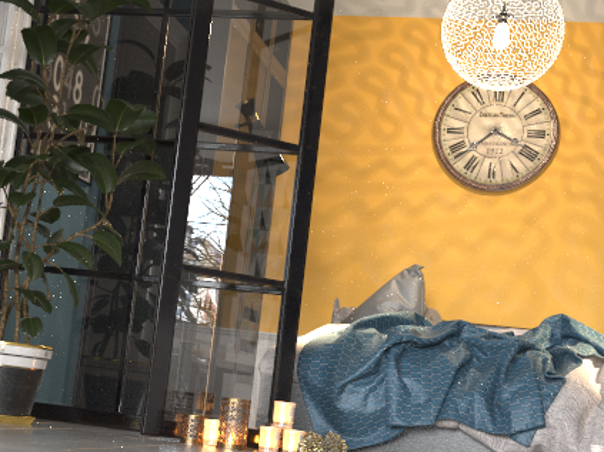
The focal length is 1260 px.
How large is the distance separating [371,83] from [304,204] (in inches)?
116

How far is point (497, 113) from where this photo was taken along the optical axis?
773 cm

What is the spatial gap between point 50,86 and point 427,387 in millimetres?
2072

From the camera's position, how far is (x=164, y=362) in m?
4.73

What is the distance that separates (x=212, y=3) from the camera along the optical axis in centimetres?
493

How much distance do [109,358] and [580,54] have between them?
12.6ft

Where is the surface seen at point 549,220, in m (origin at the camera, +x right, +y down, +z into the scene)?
(1.44, -0.03, 7.62)

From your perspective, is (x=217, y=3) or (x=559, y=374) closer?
(x=217, y=3)

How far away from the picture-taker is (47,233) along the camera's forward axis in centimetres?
482

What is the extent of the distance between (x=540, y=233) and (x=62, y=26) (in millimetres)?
3635

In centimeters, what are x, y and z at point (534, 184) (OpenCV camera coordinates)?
(136, -24, 767)

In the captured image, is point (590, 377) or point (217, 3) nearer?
point (217, 3)

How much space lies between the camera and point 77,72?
17.9 feet

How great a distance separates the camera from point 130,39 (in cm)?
543

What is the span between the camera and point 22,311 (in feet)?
15.9

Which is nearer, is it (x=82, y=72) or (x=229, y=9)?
(x=229, y=9)

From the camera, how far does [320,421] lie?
5470 millimetres

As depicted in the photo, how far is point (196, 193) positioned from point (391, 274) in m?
3.06

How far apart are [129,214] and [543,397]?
73.1 inches

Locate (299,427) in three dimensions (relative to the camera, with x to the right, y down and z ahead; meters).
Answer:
(-0.01, 0.88, 5.53)

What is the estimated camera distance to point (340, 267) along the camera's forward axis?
7808 mm

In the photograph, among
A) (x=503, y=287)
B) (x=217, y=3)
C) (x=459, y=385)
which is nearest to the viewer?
(x=217, y=3)

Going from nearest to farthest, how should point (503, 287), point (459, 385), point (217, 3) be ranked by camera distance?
point (217, 3), point (459, 385), point (503, 287)
